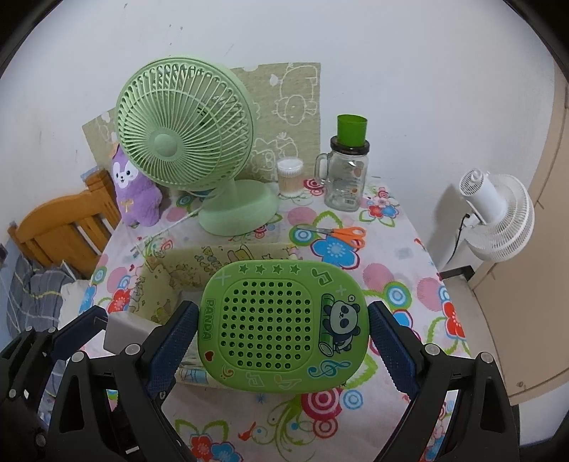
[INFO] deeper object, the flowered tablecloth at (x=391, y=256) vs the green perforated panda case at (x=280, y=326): The flowered tablecloth
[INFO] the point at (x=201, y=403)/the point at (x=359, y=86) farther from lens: The point at (x=359, y=86)
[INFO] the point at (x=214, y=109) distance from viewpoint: 20.6 centimeters
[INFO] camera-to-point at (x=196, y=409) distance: 20.6 centimeters
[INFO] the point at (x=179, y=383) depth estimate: 22.9 centimeters
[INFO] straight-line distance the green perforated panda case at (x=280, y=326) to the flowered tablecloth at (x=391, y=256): 30.9 centimeters
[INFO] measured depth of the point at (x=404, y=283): 31.1 centimeters
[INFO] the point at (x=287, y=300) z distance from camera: 11.3 centimeters
